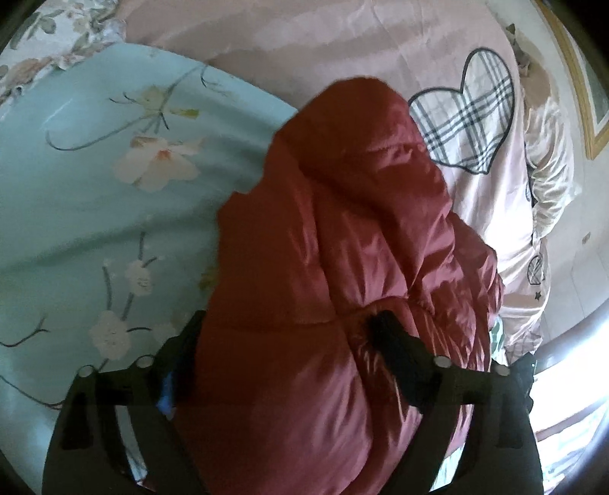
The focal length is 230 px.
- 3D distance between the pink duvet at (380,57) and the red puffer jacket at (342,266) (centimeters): 23.2
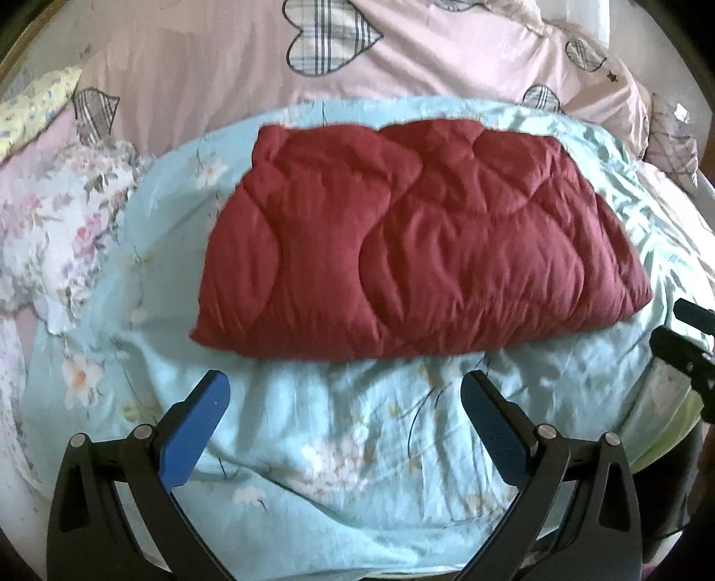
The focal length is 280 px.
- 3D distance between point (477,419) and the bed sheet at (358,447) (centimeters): 15.1
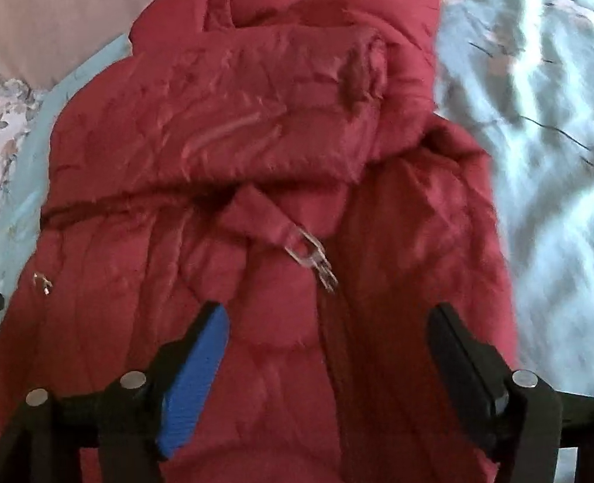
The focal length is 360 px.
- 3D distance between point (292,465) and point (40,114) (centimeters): 76.8
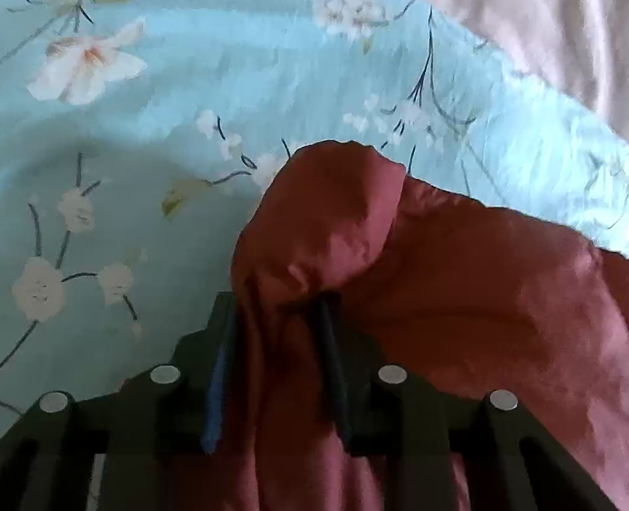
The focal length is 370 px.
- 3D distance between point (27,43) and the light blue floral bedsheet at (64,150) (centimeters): 8.6
